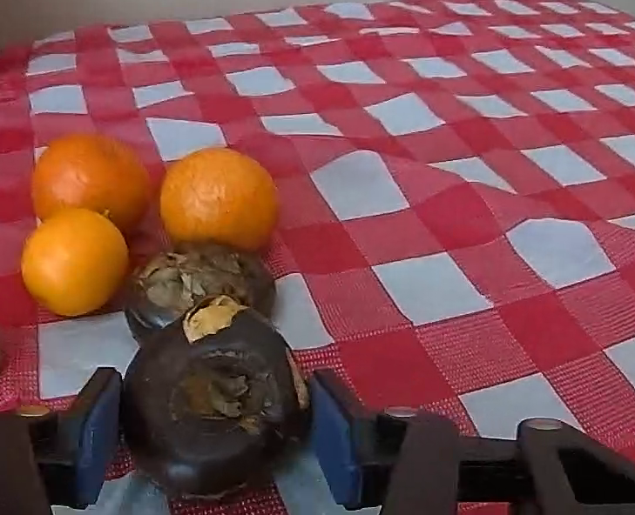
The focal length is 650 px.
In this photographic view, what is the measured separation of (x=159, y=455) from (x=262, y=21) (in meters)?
0.384

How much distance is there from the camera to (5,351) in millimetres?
174

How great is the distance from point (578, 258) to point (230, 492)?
0.155 m

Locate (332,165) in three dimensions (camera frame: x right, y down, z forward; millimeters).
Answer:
(6, -38, 270)

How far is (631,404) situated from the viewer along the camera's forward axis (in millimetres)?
174

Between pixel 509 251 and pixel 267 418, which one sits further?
pixel 509 251

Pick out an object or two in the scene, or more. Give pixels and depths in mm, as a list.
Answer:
- checked cloth [565,236]: 235 mm

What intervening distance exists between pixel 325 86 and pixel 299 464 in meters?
0.241

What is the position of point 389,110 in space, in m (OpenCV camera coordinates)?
(0.038, -0.074, 0.325)

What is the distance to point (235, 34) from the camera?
418mm

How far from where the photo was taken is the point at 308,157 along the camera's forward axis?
0.274m

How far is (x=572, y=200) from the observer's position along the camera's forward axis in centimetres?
26.6

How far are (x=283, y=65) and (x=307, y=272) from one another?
193 mm

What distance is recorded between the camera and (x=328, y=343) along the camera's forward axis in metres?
0.190

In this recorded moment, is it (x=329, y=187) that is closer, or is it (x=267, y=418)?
(x=267, y=418)

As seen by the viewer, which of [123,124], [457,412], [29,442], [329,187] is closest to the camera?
[29,442]

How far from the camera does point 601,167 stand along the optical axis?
292 millimetres

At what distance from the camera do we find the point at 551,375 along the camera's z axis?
0.600 feet
